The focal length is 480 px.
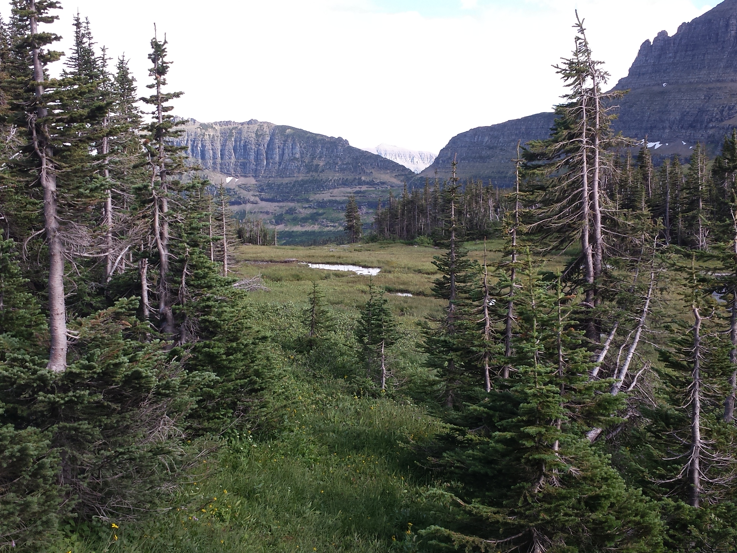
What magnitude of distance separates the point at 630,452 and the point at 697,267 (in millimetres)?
3616

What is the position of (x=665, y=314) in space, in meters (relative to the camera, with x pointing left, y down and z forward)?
(-5.78, 0.76, 9.98)

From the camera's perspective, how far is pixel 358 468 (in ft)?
37.4

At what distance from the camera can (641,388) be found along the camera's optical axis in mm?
9616

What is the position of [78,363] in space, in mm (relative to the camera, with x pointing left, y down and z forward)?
(4409, 1319, 6858)

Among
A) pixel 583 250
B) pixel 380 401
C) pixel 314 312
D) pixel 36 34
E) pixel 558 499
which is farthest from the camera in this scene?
pixel 314 312

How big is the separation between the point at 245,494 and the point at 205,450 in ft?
3.80

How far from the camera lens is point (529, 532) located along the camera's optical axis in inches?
258

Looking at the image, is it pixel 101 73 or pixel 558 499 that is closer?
pixel 558 499

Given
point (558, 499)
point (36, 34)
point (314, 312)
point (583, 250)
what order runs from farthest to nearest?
point (314, 312), point (583, 250), point (36, 34), point (558, 499)

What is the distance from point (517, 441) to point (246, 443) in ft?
23.8

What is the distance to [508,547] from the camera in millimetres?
6569

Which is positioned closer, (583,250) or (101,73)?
(583,250)

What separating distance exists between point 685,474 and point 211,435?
9.13 m

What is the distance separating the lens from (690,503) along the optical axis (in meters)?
7.04

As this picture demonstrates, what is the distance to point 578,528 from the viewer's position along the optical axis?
248 inches

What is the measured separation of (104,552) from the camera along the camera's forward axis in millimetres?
6162

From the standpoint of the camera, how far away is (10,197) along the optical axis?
12.7 meters

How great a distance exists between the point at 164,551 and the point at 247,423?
5459 mm

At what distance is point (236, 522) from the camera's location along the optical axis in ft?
26.2

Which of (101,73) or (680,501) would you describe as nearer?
(680,501)

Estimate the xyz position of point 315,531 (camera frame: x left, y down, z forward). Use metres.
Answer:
(0.95, 4.43, 8.24)

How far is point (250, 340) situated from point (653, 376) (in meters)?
9.42
